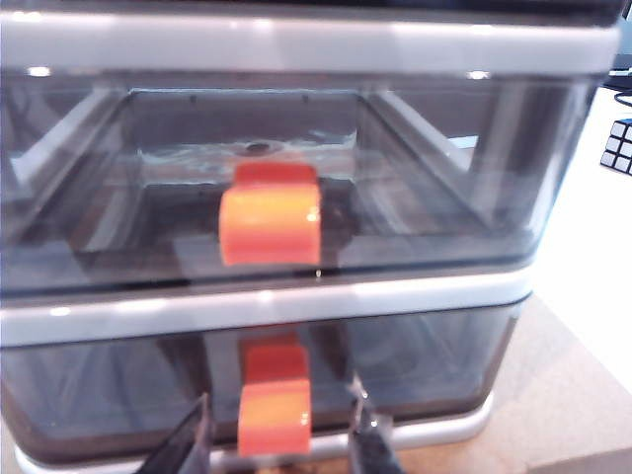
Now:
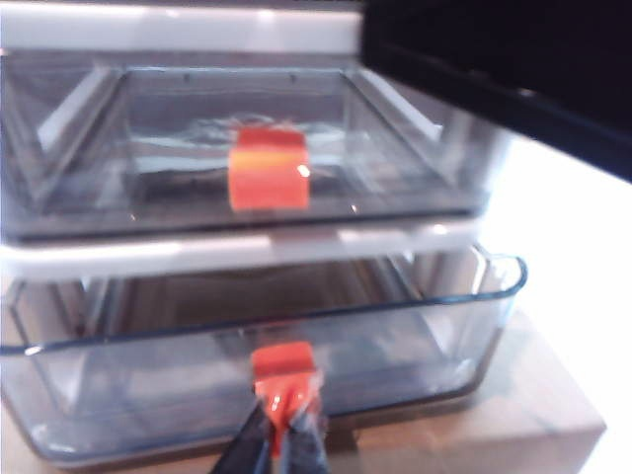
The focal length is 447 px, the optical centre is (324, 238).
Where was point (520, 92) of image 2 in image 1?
moved
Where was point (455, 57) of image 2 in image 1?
moved
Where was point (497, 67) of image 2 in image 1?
moved
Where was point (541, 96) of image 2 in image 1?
moved
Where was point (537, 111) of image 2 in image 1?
moved
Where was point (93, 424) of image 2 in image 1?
out of view
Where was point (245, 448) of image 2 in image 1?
on the gripper
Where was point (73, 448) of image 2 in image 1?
out of view
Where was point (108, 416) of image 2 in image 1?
out of view
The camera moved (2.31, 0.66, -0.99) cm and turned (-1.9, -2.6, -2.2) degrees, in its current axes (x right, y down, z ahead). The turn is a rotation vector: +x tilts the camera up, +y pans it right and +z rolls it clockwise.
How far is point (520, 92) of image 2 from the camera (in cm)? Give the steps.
In image 1: it moved, so can't triangulate
Depth: about 8.2 cm
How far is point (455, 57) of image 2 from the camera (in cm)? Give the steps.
In image 1: it moved, so can't triangulate
Depth: about 9.1 cm
